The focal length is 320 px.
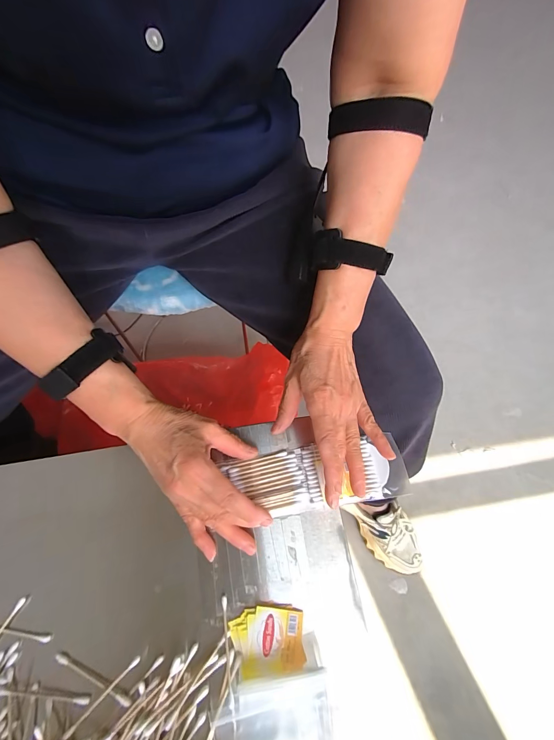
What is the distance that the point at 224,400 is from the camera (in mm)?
724

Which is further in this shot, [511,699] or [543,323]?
[543,323]

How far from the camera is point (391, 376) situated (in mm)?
354

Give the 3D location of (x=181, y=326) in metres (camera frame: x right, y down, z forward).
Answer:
(-0.272, -0.124, 0.921)

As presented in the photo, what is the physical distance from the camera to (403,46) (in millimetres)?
210

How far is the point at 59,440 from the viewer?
1.608 ft

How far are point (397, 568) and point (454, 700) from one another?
23.5 cm

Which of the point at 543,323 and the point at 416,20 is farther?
the point at 543,323

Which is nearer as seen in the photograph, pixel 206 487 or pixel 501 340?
pixel 206 487

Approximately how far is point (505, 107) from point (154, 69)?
83.57 inches

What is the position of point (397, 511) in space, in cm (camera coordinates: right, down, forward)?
(23.4, 27.3, 62.7)

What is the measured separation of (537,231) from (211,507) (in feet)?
5.085

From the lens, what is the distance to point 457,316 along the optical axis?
3.407 feet

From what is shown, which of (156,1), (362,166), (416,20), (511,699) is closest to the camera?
(156,1)

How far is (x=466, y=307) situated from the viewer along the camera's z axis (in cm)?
104.5

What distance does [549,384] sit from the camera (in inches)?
36.49

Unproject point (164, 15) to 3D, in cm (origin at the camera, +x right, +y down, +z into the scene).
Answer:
(-5.8, -18.1, 16.5)

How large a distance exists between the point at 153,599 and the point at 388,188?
1.988 feet

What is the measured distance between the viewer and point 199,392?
696 millimetres

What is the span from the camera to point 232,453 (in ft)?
1.041

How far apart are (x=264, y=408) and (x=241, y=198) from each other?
353mm

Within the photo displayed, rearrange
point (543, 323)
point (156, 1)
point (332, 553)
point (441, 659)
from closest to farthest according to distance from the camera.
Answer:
point (156, 1), point (332, 553), point (441, 659), point (543, 323)

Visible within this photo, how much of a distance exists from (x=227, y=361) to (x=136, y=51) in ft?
1.697
